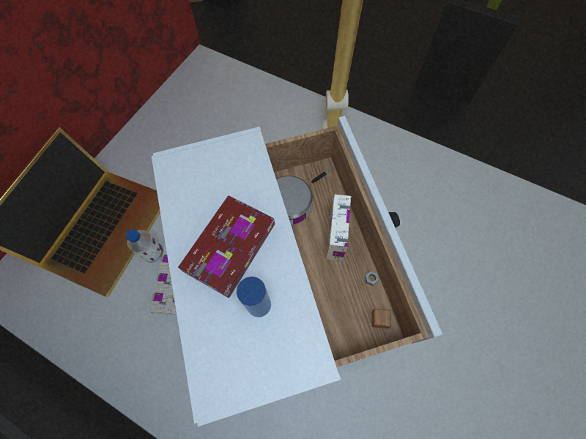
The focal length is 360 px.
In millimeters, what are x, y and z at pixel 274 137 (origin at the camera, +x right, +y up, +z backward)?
(-60, 264, -1145)

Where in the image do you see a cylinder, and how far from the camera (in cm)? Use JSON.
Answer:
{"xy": [254, 296], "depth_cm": 38.7}

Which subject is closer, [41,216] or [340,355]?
[340,355]

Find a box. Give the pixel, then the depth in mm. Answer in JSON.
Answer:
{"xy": [338, 227], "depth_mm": 549}

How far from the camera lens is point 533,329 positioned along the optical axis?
0.894 m

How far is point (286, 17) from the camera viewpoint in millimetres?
2597

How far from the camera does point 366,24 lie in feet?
8.380

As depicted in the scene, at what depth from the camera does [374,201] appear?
0.538 metres

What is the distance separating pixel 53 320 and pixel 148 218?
1.146 ft

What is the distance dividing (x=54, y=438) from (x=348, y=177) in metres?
0.743

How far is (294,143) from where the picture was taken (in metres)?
0.612

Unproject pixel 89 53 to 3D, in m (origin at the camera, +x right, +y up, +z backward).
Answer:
(-0.541, 0.441, -0.950)

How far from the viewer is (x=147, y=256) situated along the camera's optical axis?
3.071ft

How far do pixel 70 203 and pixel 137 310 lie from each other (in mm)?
364

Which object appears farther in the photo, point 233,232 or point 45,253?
point 45,253

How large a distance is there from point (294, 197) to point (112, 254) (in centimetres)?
63.4

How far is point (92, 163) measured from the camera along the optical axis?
3.387 feet

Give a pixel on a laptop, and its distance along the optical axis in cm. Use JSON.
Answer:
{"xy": [74, 215], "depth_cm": 102.4}

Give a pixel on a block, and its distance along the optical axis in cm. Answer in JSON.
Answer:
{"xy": [381, 318], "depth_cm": 54.1}

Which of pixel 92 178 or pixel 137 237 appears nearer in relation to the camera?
pixel 137 237

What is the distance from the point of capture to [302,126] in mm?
1159
